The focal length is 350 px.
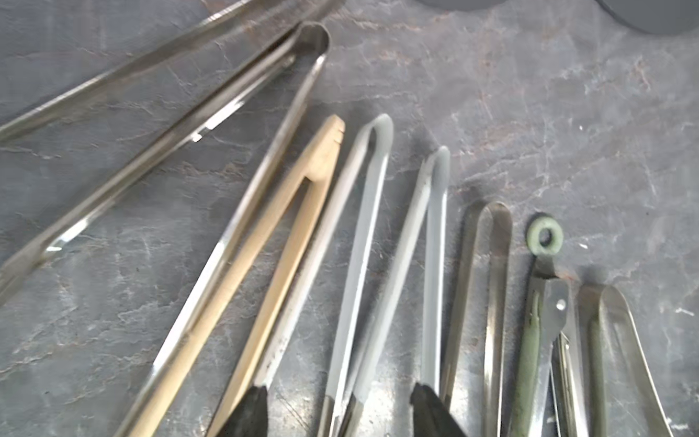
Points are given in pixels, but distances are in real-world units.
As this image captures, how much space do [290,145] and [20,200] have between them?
0.14 m

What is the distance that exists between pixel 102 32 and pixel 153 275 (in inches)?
4.76

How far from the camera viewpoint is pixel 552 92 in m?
0.23

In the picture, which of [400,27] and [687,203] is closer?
[400,27]

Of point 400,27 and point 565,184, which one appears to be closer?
point 400,27

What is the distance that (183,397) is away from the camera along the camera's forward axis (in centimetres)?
18.8

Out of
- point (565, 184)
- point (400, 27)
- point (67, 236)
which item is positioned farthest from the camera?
point (565, 184)

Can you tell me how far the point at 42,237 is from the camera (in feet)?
0.55

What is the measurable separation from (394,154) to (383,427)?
0.15 meters

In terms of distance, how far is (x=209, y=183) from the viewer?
0.608ft

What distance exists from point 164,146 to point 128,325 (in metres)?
0.09

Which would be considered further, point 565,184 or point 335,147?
point 565,184

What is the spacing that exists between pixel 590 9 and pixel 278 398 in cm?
29.9

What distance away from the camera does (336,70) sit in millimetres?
198

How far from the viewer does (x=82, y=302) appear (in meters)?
0.18

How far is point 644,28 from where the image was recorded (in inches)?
9.27

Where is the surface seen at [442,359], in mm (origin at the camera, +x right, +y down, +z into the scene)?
(54, 78, 213)

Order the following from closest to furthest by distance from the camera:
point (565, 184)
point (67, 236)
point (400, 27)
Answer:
1. point (67, 236)
2. point (400, 27)
3. point (565, 184)

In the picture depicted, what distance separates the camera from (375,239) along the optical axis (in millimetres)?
206

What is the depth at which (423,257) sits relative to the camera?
0.21 metres

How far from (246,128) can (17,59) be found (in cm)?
11.6

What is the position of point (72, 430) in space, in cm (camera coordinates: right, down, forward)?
(-14.1, 10.1, 17.9)

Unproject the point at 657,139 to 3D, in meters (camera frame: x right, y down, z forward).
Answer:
(0.209, -0.051, 0.244)
